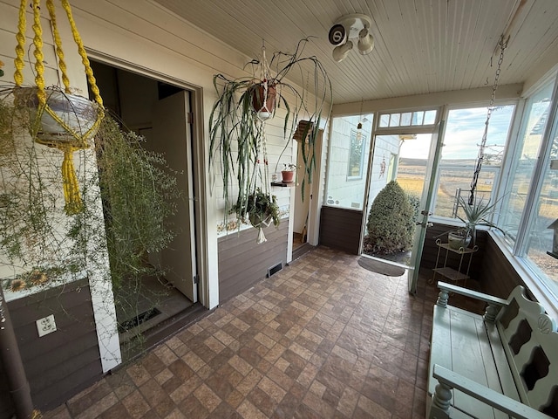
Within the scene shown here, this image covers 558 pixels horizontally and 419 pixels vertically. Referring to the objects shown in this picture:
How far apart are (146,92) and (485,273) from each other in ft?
14.7

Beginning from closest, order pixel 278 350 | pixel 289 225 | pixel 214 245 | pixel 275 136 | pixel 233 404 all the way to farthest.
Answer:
pixel 233 404 → pixel 278 350 → pixel 214 245 → pixel 275 136 → pixel 289 225

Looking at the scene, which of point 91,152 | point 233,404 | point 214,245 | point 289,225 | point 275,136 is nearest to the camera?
point 91,152

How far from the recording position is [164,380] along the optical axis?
1.56m

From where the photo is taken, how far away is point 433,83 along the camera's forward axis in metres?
2.62

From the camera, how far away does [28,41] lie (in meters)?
1.08

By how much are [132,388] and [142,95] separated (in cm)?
278

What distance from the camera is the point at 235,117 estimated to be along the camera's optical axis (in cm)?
212

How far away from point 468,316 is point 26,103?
9.27 feet

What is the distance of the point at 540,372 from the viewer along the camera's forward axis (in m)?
1.19

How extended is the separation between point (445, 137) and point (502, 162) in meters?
0.70

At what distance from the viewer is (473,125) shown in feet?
9.42

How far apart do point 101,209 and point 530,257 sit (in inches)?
124

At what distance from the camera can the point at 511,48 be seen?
1.79m

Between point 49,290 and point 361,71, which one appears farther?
point 361,71

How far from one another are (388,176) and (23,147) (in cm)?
606

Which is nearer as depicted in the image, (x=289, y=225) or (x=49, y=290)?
(x=49, y=290)

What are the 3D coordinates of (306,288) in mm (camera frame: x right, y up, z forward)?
(337, -967, 2738)

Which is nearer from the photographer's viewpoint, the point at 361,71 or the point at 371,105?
the point at 361,71

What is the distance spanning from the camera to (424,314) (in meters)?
2.31

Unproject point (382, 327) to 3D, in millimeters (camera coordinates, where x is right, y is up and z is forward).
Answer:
(979, -1120, 2117)

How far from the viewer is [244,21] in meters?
1.61

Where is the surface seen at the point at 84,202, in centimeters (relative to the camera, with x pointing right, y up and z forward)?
(-98, 3, 112)
